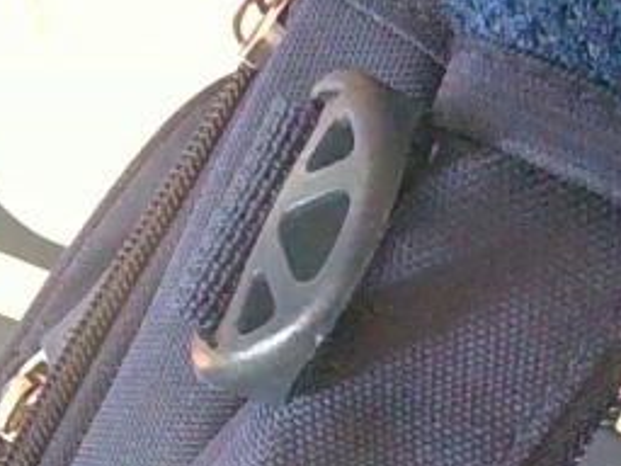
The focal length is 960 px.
1. How far back from the lens is point x=423, y=345? Report lengths in meters. Reply in plain English.
About 0.099 metres from the camera.
2. Depth of point x=35, y=168 minus depth of point x=386, y=268? Report lengths in meters. Reply in plain English.
0.696 metres farther.
3. How far from point x=35, y=168 is point x=386, y=268? Report lengths in meters. Reply in plain English.
0.731 metres
4. From the camera's point of view, is point x=66, y=35 more than 0.3 metres away?
yes
5. So is point x=452, y=297 further from the camera than 0.058 metres, would you say?
yes
6. i need the depth for point x=440, y=321
Report lengths in meters. Reply in plain English.
Looks like 0.098 metres.
